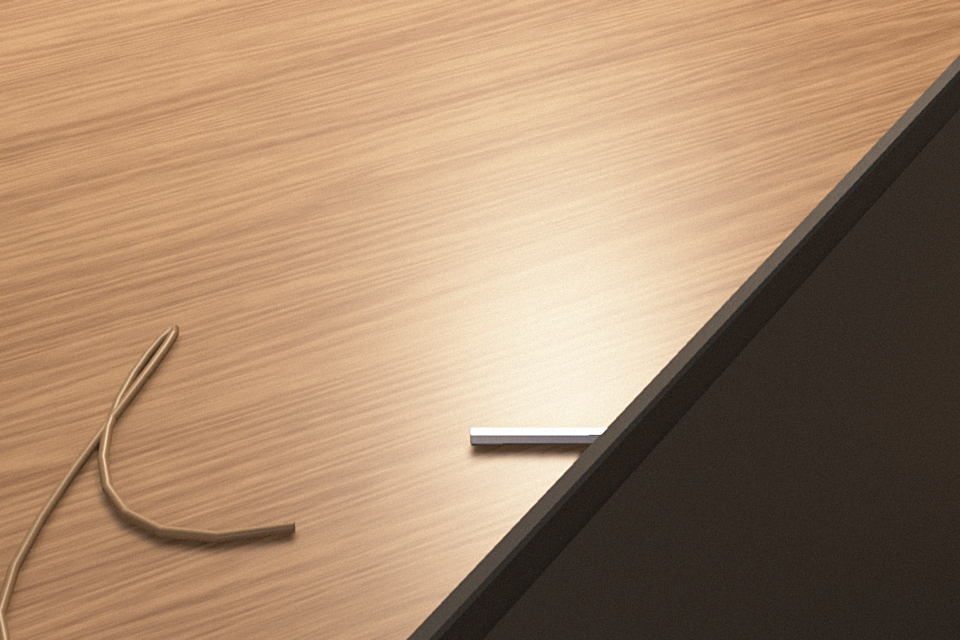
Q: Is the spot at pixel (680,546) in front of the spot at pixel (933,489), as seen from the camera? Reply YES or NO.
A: YES
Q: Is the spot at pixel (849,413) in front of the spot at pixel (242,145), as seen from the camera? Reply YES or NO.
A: YES
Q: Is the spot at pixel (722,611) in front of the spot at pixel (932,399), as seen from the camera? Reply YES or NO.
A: YES
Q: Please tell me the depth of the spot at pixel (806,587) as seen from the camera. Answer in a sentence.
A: The photo places the spot at pixel (806,587) at a depth of 16 in.
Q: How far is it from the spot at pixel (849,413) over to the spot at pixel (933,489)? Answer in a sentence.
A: The 3D distance between the spot at pixel (849,413) and the spot at pixel (933,489) comes to 2 in.
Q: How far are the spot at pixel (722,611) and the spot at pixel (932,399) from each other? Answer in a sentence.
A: Taking depth into account, the spot at pixel (722,611) and the spot at pixel (932,399) are 5 in apart.
